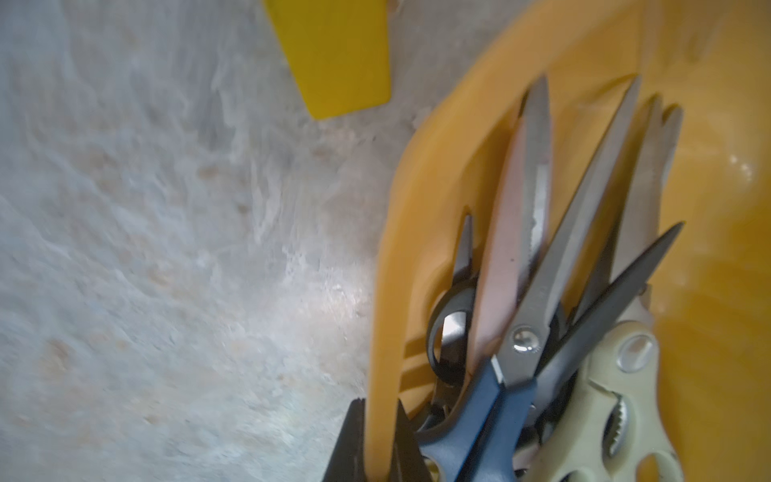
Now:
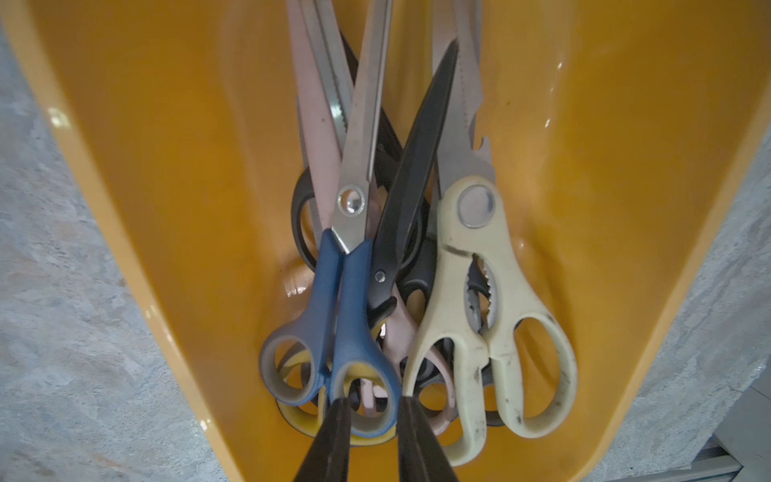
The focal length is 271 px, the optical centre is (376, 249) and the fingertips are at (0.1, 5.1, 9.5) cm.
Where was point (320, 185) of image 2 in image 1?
[487, 312]
